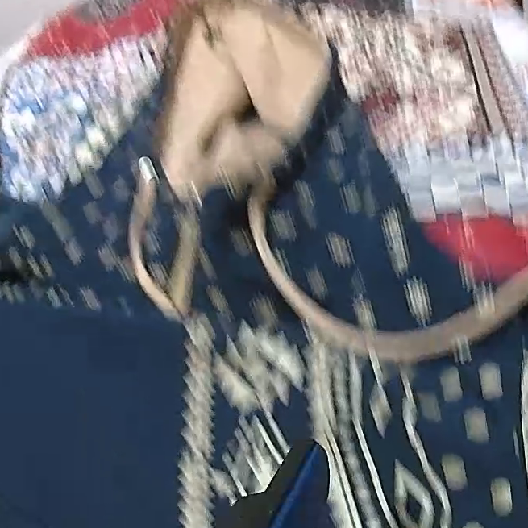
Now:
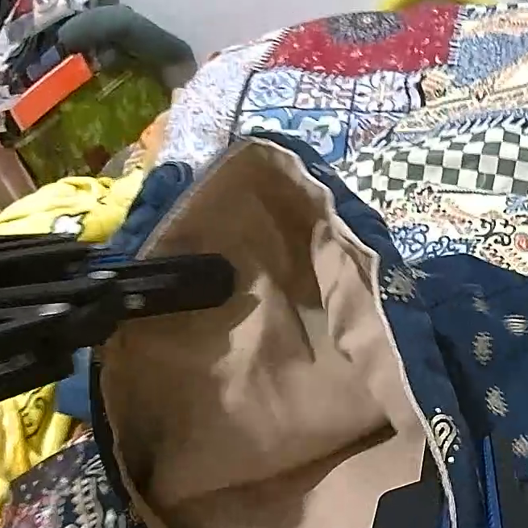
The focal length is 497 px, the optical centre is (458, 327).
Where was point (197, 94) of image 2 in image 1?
out of view
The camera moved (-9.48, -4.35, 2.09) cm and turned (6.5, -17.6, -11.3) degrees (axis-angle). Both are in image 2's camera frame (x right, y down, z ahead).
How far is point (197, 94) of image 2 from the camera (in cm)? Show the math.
Match in image 1: out of view, so can't triangulate
Depth by eye ≈ 50.2 cm
